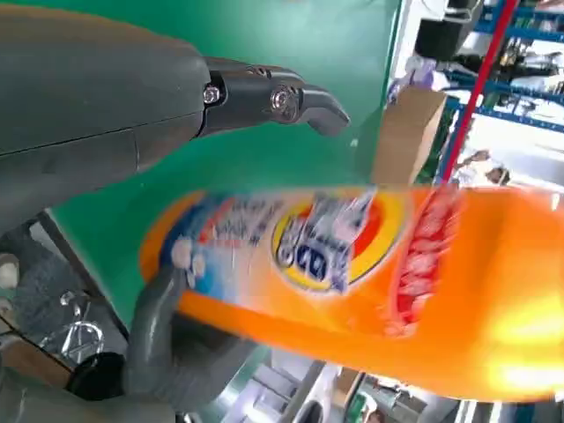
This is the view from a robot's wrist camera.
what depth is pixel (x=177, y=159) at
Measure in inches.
14.9 inches
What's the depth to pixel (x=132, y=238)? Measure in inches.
14.2 inches
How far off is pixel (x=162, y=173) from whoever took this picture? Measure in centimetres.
36.6 centimetres
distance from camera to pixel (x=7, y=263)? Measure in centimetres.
100.2 centimetres
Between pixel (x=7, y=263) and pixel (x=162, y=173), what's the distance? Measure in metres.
0.935 metres
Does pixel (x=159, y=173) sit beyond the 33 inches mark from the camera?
No
